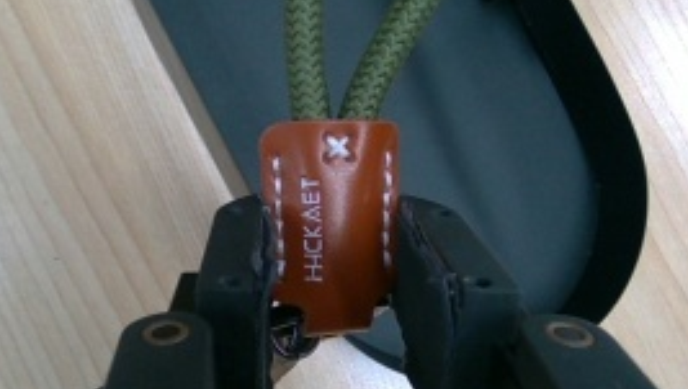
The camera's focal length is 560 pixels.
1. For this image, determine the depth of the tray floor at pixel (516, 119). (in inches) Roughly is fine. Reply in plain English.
The camera sees the tray floor at pixel (516, 119) at a depth of 11 inches.
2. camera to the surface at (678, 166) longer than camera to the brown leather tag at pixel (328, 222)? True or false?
true
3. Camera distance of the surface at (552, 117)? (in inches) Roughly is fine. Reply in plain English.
The depth of the surface at (552, 117) is 11 inches.
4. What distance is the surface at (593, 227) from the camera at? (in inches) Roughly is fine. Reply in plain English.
The surface at (593, 227) lies at roughly 11 inches from the camera.
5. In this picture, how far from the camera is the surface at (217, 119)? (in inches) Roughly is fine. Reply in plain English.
The distance between the lens and the surface at (217, 119) is 10 inches.
